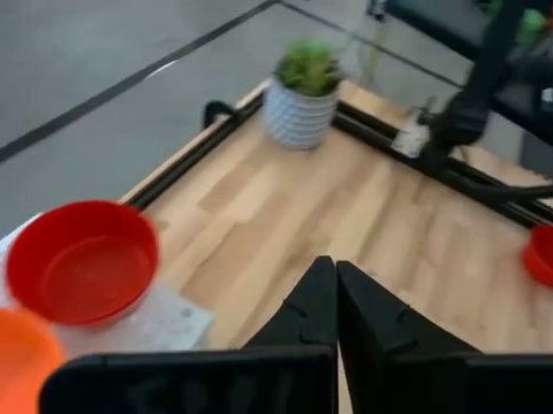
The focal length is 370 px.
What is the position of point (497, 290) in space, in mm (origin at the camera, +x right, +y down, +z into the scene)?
(372, 141, 597)

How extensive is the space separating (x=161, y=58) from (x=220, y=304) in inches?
85.12

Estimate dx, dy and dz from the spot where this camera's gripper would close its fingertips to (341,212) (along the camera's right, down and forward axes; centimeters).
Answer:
(9.7, -1.1, 54.3)

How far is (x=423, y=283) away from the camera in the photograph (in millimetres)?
586

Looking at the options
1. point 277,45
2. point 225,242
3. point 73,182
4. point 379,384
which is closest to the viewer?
point 379,384

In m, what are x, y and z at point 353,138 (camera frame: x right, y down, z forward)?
(0.163, -0.145, 0.780)

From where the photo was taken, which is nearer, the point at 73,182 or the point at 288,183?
the point at 288,183

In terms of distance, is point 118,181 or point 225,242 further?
point 118,181

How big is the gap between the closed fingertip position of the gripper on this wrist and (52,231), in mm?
334

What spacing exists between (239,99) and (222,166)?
160.4 cm

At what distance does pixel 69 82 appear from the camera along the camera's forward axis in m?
2.047

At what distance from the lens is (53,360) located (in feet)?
0.940

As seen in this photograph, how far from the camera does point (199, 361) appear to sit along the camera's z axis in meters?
0.036

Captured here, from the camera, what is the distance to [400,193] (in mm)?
703

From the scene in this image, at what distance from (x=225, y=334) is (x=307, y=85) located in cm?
42.1

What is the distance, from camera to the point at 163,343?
1.127 feet

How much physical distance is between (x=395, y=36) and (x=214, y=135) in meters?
3.010

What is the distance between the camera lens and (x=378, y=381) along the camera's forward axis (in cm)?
6.3

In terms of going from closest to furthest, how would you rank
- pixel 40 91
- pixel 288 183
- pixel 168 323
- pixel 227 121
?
1. pixel 168 323
2. pixel 288 183
3. pixel 227 121
4. pixel 40 91

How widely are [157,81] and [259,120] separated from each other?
1.634 metres

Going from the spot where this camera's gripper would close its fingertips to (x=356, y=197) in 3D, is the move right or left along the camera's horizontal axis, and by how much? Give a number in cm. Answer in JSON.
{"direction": "right", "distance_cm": 12.9}

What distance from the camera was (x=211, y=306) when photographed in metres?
0.512

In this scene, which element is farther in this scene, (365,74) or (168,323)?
(365,74)

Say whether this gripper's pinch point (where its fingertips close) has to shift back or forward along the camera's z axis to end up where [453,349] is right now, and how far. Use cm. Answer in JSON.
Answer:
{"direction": "back", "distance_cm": 5.1}

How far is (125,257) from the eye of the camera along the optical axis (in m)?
0.381

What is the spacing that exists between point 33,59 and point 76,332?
230.1 cm

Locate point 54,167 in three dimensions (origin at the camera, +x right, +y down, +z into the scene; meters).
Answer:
(-0.955, -0.172, 1.682)
